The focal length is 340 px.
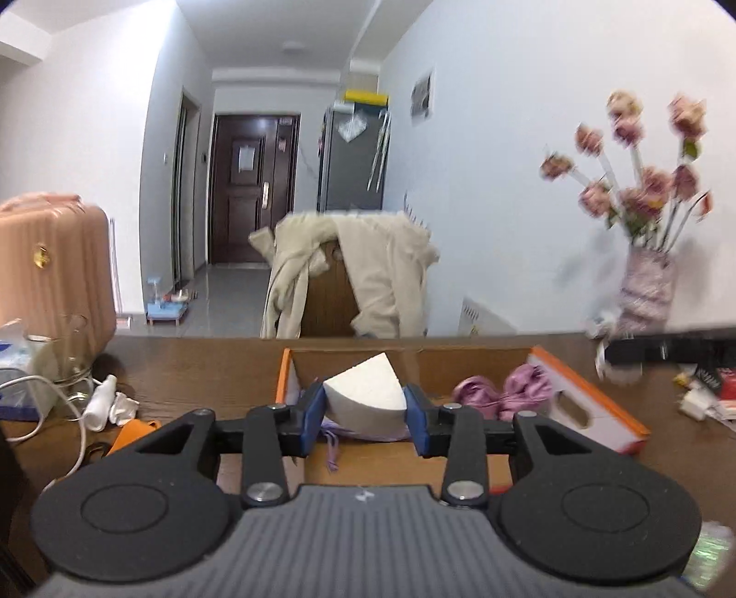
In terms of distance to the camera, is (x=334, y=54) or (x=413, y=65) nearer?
(x=413, y=65)

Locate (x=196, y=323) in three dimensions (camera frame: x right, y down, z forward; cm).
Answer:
(-133.8, 12.8, 247.6)

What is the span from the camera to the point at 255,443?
77 millimetres

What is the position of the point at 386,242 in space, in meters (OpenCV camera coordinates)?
(0.064, -0.210, 1.096)

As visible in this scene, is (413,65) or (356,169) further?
(356,169)

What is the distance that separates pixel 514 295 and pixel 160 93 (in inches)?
114.25

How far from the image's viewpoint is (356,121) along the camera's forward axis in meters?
2.67

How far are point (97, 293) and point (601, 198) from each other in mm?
888

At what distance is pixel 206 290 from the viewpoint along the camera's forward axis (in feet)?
10.89

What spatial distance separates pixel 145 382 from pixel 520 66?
1523 mm

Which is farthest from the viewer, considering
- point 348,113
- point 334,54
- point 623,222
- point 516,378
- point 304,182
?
point 304,182

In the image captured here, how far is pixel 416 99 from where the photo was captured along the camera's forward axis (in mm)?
2063

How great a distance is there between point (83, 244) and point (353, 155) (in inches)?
108.82

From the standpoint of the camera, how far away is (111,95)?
170.5 centimetres

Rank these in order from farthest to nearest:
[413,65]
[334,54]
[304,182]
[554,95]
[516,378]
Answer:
1. [304,182]
2. [334,54]
3. [413,65]
4. [554,95]
5. [516,378]

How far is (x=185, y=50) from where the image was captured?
223.0 cm

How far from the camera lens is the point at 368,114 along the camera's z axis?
2688 millimetres

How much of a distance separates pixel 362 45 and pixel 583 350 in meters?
3.35

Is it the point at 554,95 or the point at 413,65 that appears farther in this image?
the point at 413,65

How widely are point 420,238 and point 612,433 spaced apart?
2.958 ft

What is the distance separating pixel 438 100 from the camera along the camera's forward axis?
1776 millimetres

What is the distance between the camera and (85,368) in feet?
1.07

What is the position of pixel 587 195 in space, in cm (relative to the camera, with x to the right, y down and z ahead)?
(44.7, -22.5, 56.2)
